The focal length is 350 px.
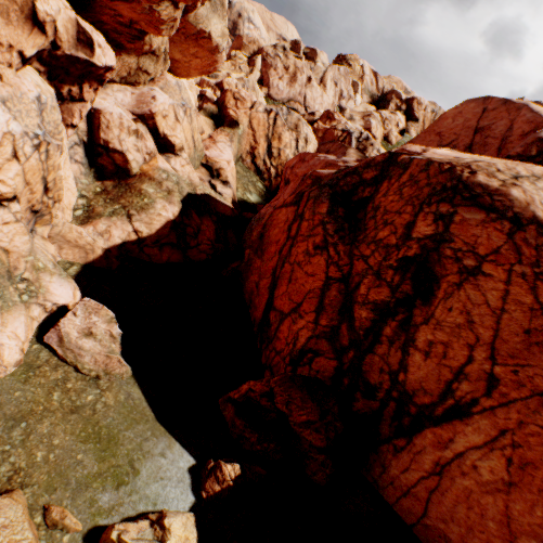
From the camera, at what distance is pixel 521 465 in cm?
1059

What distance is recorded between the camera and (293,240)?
17507 mm

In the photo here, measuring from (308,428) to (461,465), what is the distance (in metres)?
5.02

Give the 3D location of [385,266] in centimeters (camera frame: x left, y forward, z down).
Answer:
(-420, 1321, -17)

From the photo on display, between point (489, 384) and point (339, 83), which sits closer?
point (489, 384)

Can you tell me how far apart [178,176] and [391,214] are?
15.1m

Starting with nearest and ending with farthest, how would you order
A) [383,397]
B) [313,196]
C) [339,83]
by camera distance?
[383,397] < [313,196] < [339,83]

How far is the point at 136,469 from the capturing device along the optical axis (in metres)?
10.2

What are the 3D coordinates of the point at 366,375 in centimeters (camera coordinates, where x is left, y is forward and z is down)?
(-364, 1341, 404)

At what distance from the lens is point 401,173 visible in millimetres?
14982

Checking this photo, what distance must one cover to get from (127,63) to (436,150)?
19445mm

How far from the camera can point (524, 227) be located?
11895 millimetres

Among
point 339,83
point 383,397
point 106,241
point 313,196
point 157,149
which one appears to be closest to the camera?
point 383,397

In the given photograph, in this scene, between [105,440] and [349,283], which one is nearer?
[105,440]

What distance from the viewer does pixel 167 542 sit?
27.2 feet

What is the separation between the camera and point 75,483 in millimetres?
9127

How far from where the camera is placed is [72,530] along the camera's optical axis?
8213mm

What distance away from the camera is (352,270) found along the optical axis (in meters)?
13.9

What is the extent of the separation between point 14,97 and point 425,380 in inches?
696

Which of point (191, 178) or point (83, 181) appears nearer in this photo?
point (83, 181)

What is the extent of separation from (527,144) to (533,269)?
59.0 feet

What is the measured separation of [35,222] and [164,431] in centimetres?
1117

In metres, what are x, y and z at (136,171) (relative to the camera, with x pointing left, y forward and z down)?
(8.59, 21.72, -6.25)
